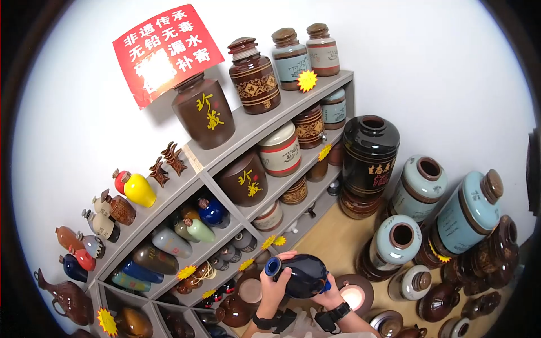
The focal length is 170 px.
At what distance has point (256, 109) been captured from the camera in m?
0.74

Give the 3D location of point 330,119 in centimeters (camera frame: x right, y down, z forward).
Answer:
(36.1, -36.1, 110.3)

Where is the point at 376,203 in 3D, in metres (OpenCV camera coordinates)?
(0.838, 0.263, 1.267)

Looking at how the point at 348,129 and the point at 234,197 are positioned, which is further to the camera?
the point at 348,129

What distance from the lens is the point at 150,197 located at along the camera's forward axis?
53.6 centimetres

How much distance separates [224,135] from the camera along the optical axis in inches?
26.88

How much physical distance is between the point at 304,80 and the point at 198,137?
1.851 ft

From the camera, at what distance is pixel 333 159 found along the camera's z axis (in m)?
1.39

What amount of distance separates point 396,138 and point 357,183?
1.499 ft

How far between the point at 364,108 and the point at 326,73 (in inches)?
16.51

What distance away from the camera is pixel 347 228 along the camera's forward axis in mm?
1509

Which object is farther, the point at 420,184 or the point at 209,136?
the point at 420,184

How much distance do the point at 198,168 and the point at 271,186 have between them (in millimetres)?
480

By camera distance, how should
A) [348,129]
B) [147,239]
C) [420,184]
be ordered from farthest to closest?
[348,129] → [420,184] → [147,239]

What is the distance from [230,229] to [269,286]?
0.62 m

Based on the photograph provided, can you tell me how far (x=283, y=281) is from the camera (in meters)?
0.28

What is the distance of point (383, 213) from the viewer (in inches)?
51.02

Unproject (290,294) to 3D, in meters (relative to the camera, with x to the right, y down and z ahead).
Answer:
(0.031, 0.272, 0.315)

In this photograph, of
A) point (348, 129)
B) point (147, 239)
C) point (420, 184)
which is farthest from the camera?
point (348, 129)

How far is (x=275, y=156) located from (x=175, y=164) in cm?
48.7

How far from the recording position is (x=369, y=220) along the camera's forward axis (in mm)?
1499

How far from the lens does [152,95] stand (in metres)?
0.49
